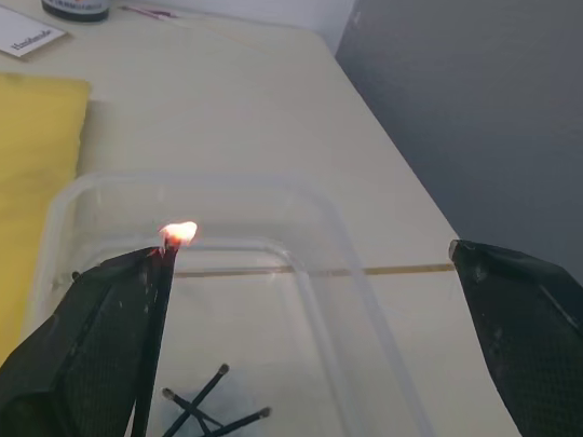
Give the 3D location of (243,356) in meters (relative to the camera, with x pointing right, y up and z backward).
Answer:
(-0.024, -0.068, -0.207)

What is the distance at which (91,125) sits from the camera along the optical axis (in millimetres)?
293

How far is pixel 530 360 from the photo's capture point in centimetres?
7.5

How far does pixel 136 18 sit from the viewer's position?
431mm

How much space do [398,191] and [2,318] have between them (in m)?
0.296

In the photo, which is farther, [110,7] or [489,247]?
[110,7]

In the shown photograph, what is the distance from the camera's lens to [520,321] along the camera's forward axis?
0.254ft

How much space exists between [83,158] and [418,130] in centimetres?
32.3

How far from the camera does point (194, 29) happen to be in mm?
456

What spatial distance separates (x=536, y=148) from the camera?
0.330 m

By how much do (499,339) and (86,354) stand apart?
2.98 inches

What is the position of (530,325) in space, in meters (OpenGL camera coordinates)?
(0.042, -0.019, -0.075)

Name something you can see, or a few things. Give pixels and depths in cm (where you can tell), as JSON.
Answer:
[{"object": "clear plastic tray", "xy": [252, 182]}, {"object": "short dark match", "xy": [150, 344], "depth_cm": 8.7}]

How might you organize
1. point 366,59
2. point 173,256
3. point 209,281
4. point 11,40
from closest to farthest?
point 173,256, point 209,281, point 11,40, point 366,59

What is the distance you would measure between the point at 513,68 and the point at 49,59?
1.261ft

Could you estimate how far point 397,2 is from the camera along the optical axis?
1.520 feet

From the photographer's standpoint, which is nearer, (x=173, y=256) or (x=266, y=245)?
(x=173, y=256)

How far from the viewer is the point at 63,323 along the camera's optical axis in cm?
6.4
